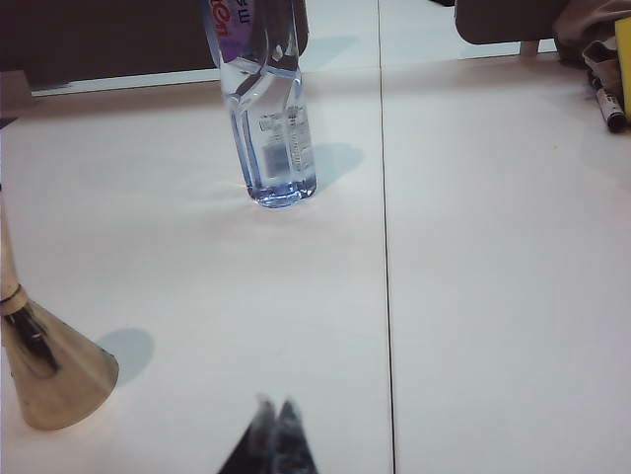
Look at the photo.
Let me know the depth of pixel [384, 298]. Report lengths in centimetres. 28.2 centimetres
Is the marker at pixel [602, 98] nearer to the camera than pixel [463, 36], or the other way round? The marker at pixel [602, 98]
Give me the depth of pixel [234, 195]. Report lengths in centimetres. 40.7 centimetres
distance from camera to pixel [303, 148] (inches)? 14.3 inches
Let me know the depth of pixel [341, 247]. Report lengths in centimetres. 32.9 centimetres
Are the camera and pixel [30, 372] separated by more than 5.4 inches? Yep
